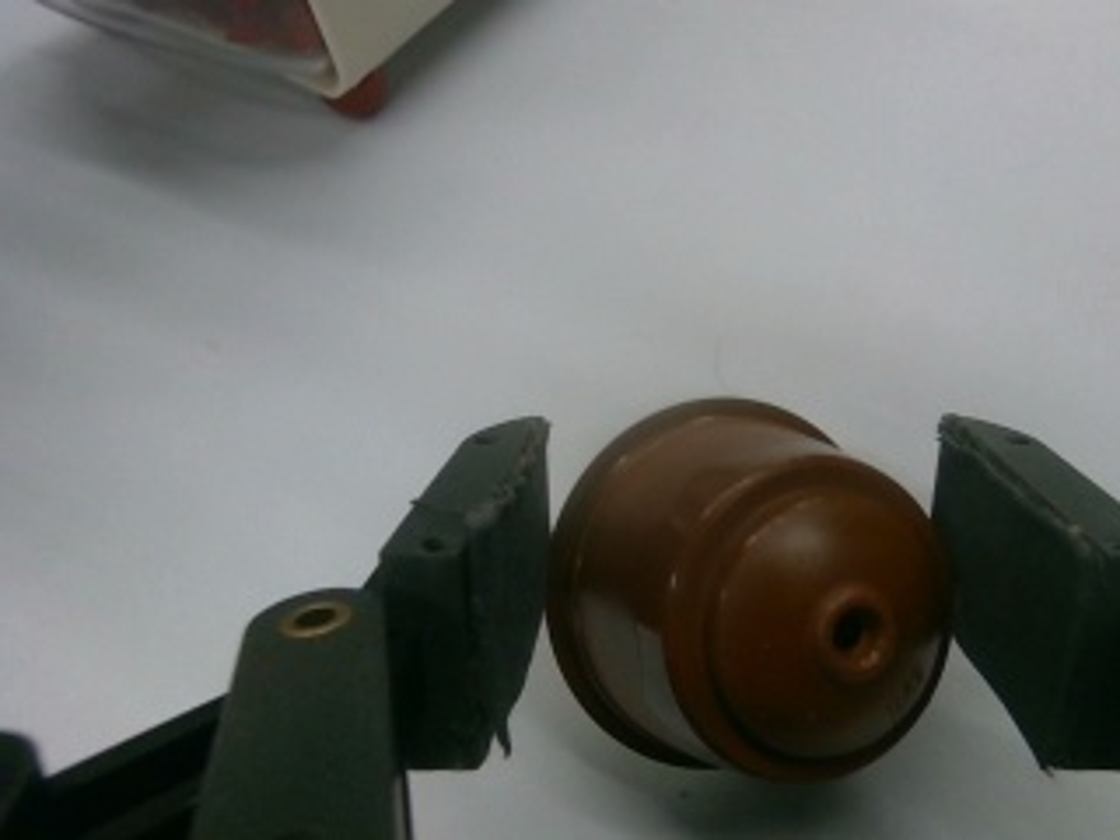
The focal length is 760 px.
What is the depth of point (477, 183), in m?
0.183
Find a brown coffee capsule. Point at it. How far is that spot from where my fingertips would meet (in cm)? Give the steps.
Where the fingertips would meet: pixel (731, 464), depth ~ 11.2 cm
Brown coffee capsule: pixel (754, 593), depth ~ 7.2 cm
Ahead = object depth - fingertip depth = 7.2 - 11.2 = -4.0 cm
Right of the fingertips ~ -0.1 cm
Down from the fingertips ~ 1.0 cm
Straight-line distance = sqrt(ahead**2 + right**2 + down**2) = sqrt((-4.0)**2 + (-0.1)**2 + 1.0**2) = 4.1 cm
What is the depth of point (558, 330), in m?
0.159
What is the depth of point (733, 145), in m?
0.188
